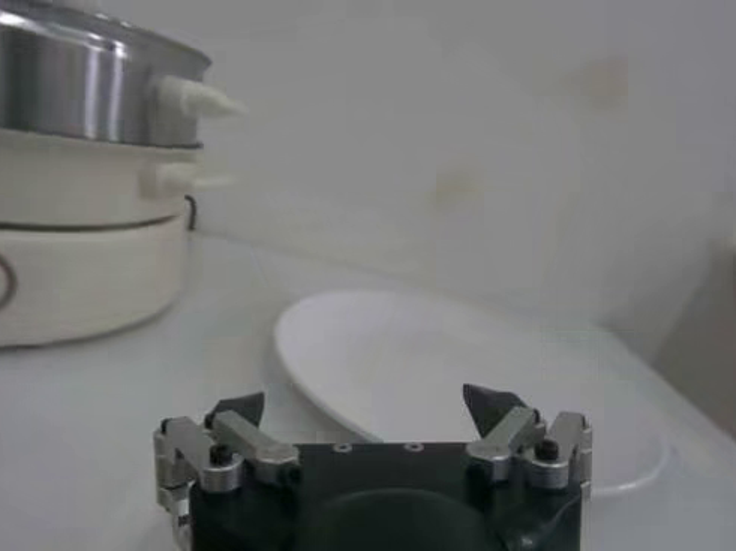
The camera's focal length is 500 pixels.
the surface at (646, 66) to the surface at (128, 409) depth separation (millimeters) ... 355
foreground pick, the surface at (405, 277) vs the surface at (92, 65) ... surface at (92, 65)
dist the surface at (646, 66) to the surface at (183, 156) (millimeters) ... 602
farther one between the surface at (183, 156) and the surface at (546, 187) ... surface at (546, 187)
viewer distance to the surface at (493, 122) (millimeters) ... 677
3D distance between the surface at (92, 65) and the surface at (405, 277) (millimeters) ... 502
